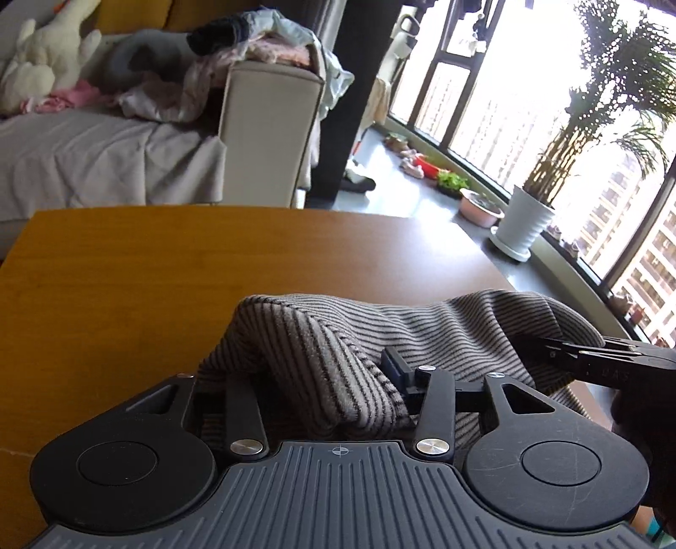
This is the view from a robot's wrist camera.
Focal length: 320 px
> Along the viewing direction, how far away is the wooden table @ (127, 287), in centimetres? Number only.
20.9
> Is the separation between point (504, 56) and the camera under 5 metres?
yes
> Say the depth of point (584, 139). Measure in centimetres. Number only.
131.5
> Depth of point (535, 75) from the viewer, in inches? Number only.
68.0
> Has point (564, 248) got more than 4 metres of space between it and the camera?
no
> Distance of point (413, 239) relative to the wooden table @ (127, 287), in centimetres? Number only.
32.8
